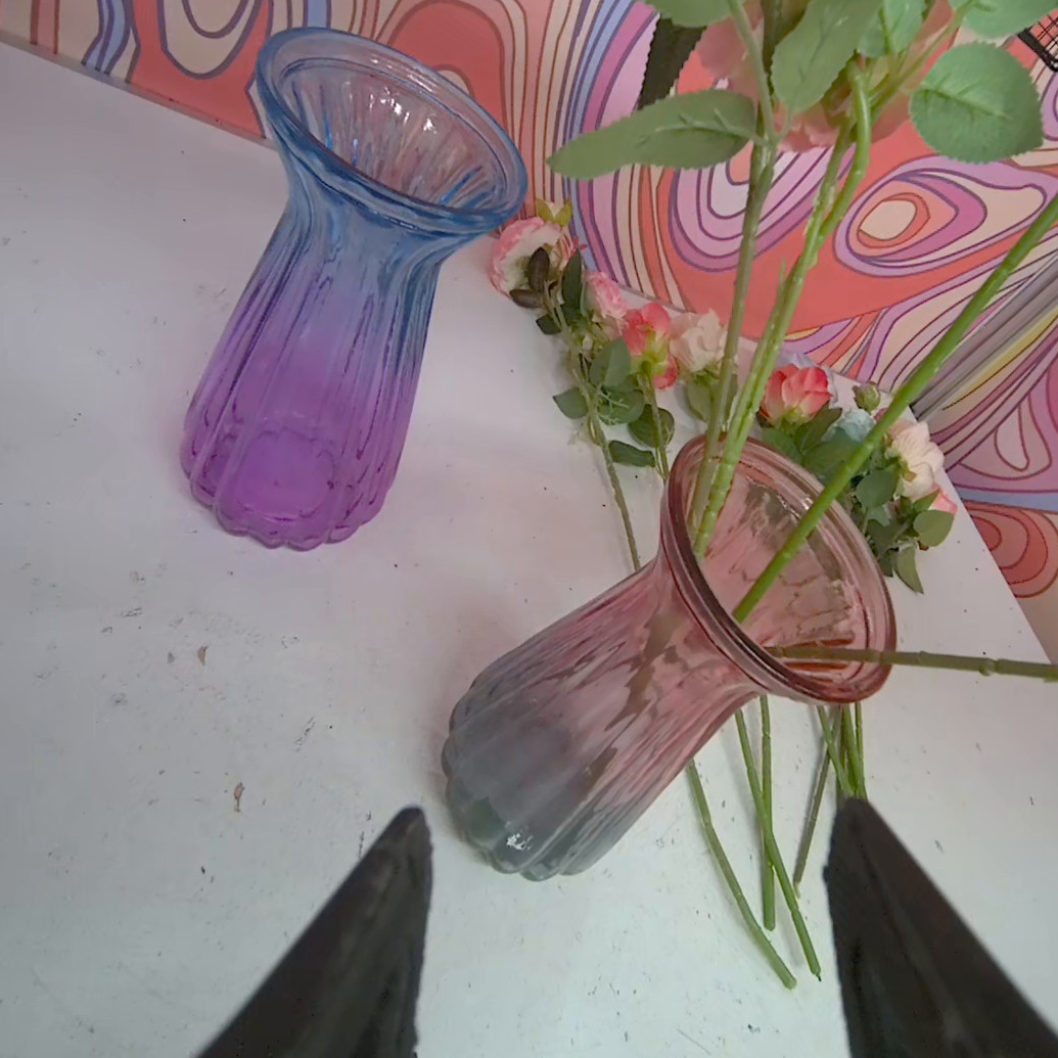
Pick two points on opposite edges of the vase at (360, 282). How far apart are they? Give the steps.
Real size ≈ 22.7 cm
Opposite edges: (307, 548), (405, 57)
Size in pixels = √((405 - 307)² + (548 - 57)²) = 501 px
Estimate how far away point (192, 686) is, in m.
0.31
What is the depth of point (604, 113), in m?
0.64
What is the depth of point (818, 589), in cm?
26.5
